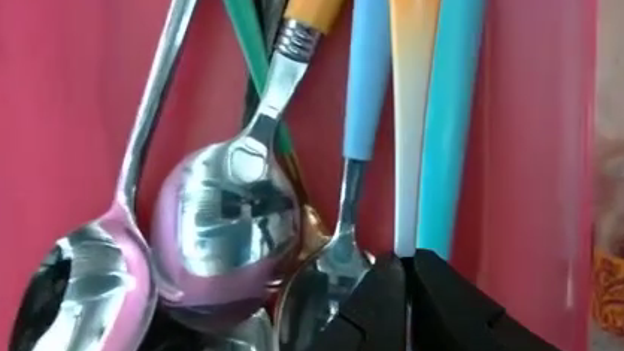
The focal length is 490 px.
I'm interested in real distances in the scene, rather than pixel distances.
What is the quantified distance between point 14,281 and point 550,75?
7.25 inches

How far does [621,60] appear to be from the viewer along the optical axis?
0.13 metres

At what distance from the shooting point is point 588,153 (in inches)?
5.08

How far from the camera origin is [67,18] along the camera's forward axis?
162 mm

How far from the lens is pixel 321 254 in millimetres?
136

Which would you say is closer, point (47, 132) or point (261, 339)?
point (261, 339)

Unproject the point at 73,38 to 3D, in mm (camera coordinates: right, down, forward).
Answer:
(-75, -44, 162)

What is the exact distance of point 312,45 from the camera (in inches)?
5.20

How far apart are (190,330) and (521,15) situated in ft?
0.43

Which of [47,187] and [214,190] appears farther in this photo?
[47,187]

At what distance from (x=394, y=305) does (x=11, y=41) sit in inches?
6.18

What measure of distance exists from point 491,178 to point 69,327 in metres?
0.13

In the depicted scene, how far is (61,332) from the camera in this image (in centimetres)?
14.0

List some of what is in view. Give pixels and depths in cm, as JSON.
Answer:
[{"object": "spoon bowls", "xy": [320, 280], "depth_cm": 13.5}, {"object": "spoons", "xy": [224, 218], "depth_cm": 13.3}]

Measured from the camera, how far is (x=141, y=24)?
15.7cm

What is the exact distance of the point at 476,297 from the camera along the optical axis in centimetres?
7.7

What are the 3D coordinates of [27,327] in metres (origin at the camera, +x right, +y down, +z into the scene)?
(-0.081, 0.044, 0.145)

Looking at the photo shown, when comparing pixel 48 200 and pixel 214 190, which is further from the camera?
pixel 48 200
